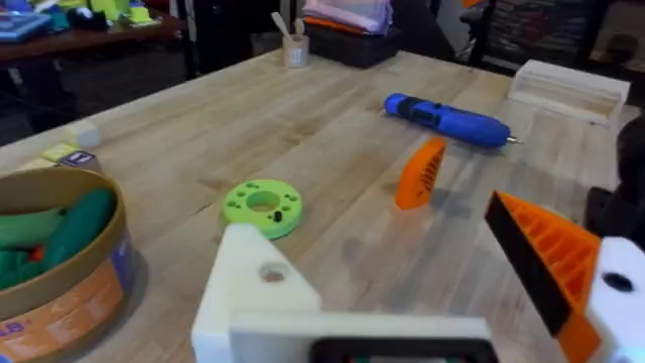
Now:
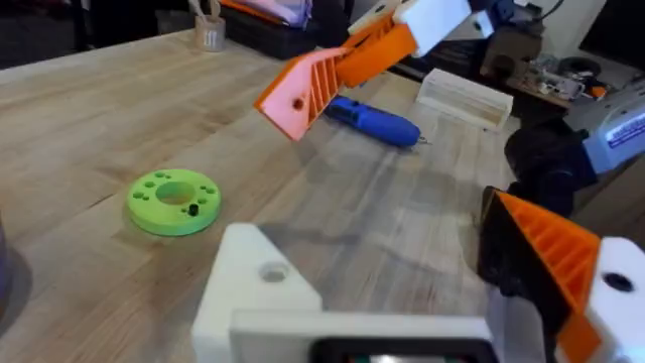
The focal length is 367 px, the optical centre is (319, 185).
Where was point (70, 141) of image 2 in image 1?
[178, 158]
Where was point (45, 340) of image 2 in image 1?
[160, 325]
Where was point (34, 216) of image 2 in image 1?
[152, 222]
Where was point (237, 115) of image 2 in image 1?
[319, 126]
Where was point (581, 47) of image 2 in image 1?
out of view
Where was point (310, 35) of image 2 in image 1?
[391, 41]
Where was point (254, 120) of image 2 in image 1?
[335, 130]
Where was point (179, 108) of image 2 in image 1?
[267, 123]
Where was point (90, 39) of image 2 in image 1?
[197, 67]
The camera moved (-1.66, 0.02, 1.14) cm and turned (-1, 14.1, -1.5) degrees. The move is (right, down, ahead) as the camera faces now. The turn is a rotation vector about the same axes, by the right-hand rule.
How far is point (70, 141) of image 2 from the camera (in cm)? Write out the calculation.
In image 1: (178, 158)
Lens distortion: small
With the camera's turn undone = (178, 158) rotated by (1, -14.1, 1.5) degrees = (62, 142)
Parallax in x = 62 - 70 = -8 px, too small to triangulate
Estimated depth ≈ 43.8 cm
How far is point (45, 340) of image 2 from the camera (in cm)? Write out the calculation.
In image 1: (160, 325)
Lens distortion: small
With the camera's turn undone = (160, 325) rotated by (1, -14.1, 1.5) degrees = (34, 333)
Parallax in x = 34 - 45 = -11 px
Pixels from centre = 34 - 319 = -285 px
Depth = (focal length · move right - pixels from centre · move ahead) / parallax = (367 · (-1.66) - (-285) · 1.14) / (-11) = (-609.22 - (-324.9)) / (-11) = -284.32 / (-11) = 25.8 cm
